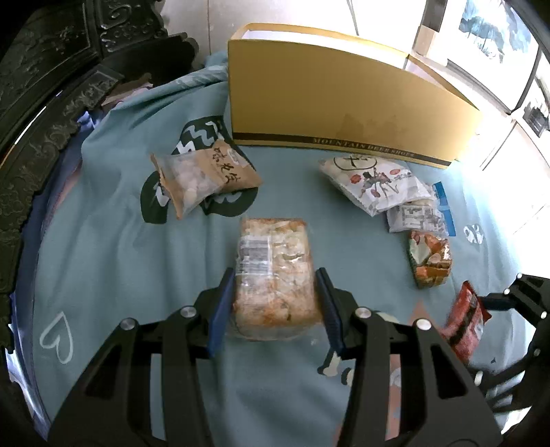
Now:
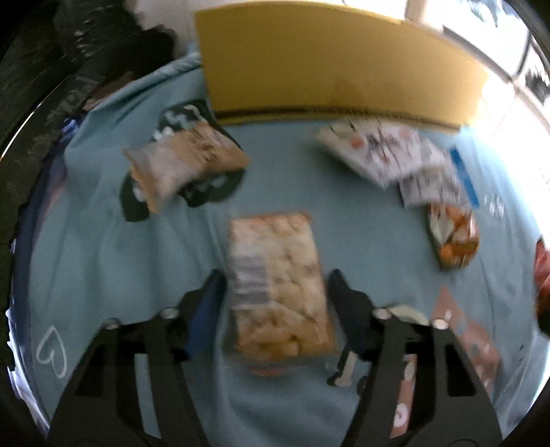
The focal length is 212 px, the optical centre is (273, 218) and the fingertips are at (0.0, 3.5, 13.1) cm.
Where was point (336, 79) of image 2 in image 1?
[343, 115]
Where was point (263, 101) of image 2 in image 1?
[277, 128]
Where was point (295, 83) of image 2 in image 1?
[308, 116]
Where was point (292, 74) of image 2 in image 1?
[306, 108]
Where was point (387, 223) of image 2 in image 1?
[373, 245]
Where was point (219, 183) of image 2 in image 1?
[235, 198]
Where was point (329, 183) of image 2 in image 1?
[328, 209]
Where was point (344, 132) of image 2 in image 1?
[345, 166]
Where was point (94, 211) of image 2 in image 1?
[113, 208]
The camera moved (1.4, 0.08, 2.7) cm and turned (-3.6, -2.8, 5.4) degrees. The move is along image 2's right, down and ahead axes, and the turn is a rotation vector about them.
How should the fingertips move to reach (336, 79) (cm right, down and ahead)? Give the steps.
Same point in image 1: (343, 115)
Lens distortion: too large to triangulate
Estimated depth ≈ 15.2 cm
Right of the camera ≈ 5.5 cm
Down from the camera ≈ -12.3 cm
Offset = (right, down, depth) − fingertips = (5.5, -12.3, 15.2) − (0.0, 3.5, 13.1) = (5.5, -15.8, 2.1) cm
Between the fingers? no
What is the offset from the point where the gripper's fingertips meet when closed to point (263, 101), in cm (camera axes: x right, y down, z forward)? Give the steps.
Same point in image 1: (277, 128)
Lens distortion: too large to triangulate
Estimated depth ≈ 17.0 cm
Right of the camera ≈ -0.9 cm
Down from the camera ≈ -10.6 cm
Offset = (right, down, depth) − fingertips = (-0.9, -10.6, 17.0) − (0.0, 3.5, 13.1) = (-0.9, -14.1, 3.9) cm
Between the fingers? no
